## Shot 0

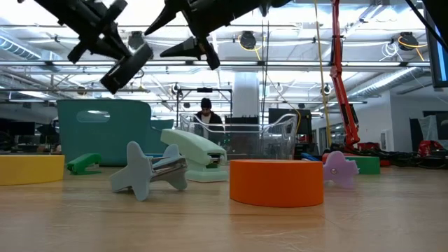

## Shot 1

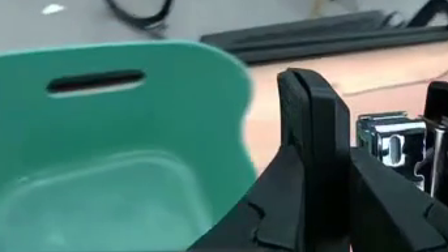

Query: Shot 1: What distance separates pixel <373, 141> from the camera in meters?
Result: 0.125 m
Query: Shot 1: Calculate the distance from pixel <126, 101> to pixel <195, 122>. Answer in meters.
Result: 0.058 m
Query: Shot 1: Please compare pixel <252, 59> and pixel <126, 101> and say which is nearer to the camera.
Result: pixel <126, 101>
